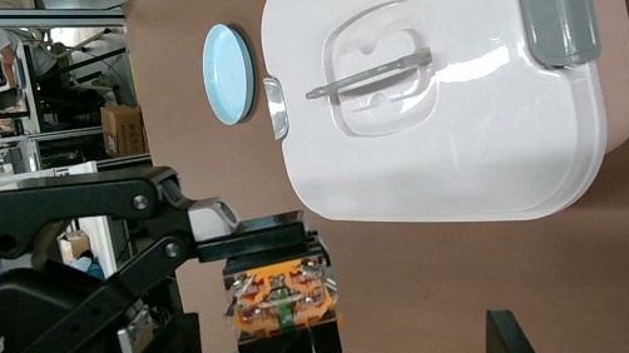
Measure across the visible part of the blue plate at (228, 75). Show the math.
Physical span ≈ 18.2 cm
Edges: (228, 28), (228, 124)
Span in the image = 124 - 28 = 96 px
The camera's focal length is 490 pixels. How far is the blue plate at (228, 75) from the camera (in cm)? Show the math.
Distance = focal length * physical span / span in the image = 490 * 18.2 / 96 = 92.9 cm
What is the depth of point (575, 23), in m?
0.26
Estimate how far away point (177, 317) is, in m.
0.14
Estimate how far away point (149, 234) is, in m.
0.16
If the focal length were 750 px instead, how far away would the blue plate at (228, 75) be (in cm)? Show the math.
Distance = focal length * physical span / span in the image = 750 * 18.2 / 96 = 142.2 cm
